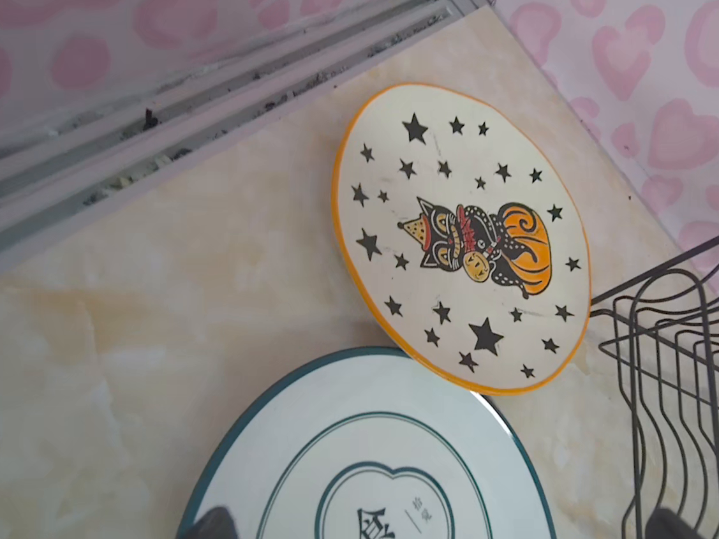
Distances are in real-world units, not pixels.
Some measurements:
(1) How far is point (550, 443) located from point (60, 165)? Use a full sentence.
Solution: Between point (550, 443) and point (60, 165), the distance is 34.2 centimetres.
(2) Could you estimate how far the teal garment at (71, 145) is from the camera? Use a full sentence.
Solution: This photo doesn't show any teal garment.
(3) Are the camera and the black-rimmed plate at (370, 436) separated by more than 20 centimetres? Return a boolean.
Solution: True
